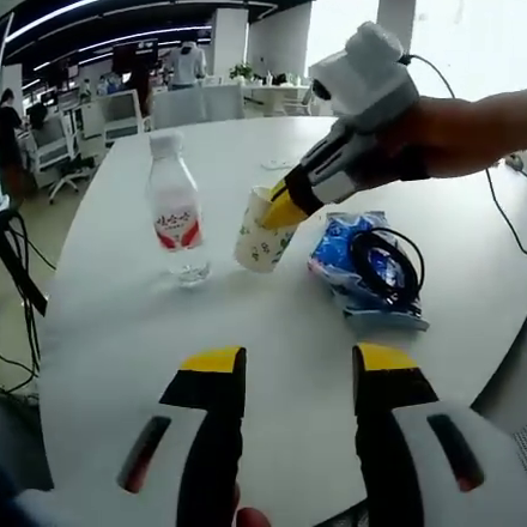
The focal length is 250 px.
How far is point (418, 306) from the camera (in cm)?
25.9
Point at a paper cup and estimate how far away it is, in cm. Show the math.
Location: (261, 246)
Endpoints: (242, 224), (290, 239)
Span in the image = sqrt((290 - 242)^2 + (239 - 224)^2) = 50 px
Real span: about 5.2 cm
Distance = focal length * real span / span in the image = 250 * 5.2 / 50 = 26.0 cm
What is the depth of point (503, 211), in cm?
56.6
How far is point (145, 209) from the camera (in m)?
0.398
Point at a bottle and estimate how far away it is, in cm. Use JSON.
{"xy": [174, 200], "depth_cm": 20.6}
